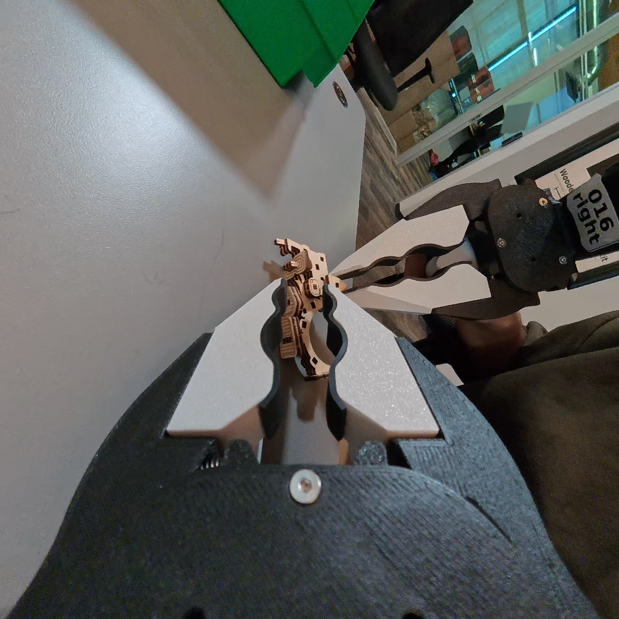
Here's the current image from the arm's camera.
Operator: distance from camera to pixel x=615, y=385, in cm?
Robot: About 24.0 centimetres
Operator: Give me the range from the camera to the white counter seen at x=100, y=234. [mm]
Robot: About 101 millimetres
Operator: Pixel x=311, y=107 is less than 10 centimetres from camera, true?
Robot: No
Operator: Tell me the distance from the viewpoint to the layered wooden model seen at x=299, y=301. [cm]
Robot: About 15.5 centimetres
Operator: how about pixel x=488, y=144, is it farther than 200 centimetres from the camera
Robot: Yes
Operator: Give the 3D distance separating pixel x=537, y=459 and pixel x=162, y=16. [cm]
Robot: About 41.8 centimetres
